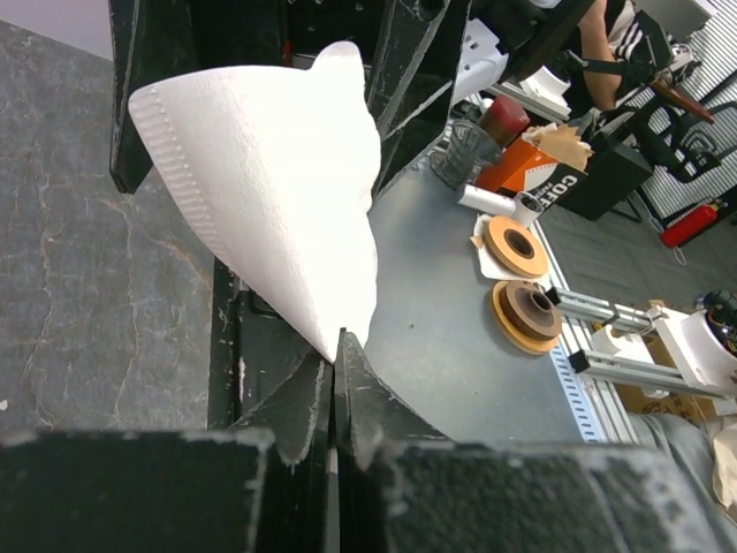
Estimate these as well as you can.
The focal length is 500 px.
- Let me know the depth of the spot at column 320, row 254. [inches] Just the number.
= 4.2
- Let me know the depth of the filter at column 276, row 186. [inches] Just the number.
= 3.8
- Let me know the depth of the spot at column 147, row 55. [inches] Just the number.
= 7.1
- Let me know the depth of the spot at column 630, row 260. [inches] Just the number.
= 125.4
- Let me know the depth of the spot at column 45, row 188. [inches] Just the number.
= 18.1
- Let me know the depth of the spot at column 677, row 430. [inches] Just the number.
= 33.9
